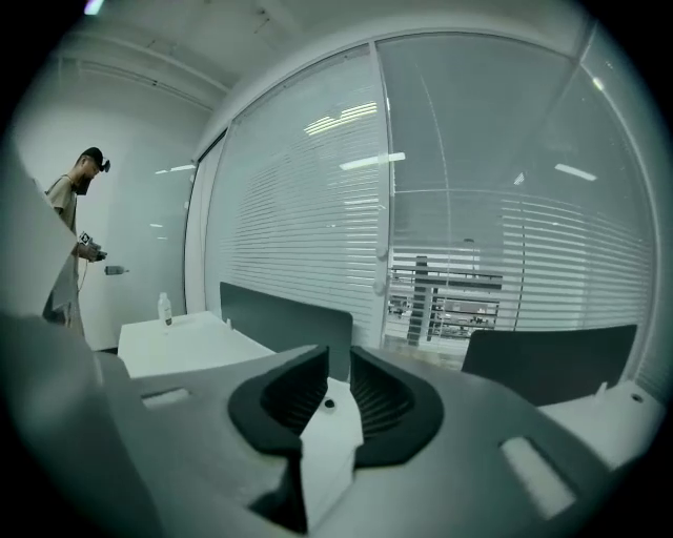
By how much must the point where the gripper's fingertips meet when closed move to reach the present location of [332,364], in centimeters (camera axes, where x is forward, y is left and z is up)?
(33.8, 0.9, -24.5)

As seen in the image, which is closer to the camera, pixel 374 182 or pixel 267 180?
pixel 374 182

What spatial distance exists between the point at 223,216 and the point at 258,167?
385mm

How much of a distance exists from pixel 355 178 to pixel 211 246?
1015 millimetres

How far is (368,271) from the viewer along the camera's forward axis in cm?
45.9

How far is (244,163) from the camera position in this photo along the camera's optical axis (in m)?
0.776

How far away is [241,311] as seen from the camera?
66.5 centimetres

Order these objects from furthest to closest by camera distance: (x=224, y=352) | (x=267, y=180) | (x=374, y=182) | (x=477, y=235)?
(x=267, y=180) → (x=224, y=352) → (x=374, y=182) → (x=477, y=235)

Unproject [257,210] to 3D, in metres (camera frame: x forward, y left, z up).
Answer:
(0.685, 0.384, 0.270)

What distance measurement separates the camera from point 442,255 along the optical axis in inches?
13.96

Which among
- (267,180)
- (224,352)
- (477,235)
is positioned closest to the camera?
(477,235)

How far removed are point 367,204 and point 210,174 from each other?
1.522 m

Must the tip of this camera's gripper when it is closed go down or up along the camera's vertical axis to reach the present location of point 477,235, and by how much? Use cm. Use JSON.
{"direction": "up", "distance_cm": 13.0}

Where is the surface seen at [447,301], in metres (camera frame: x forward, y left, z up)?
(0.342, -0.269, -0.083)

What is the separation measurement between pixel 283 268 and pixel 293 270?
55 mm

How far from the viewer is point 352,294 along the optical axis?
47.9 cm

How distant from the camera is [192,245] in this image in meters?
1.162

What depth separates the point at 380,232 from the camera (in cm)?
40.6

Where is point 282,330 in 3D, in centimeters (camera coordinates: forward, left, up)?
(54.1, 20.3, -23.1)

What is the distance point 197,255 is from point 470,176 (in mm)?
1707

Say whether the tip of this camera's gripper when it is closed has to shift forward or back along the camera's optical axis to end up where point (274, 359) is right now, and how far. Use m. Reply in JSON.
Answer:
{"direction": "back", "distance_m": 0.031}

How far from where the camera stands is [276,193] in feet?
2.076

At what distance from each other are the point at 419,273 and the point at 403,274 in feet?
0.135

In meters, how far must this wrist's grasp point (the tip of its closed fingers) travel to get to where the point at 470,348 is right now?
0.376

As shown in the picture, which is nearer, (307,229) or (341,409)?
(341,409)

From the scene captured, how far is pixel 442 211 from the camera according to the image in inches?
13.83
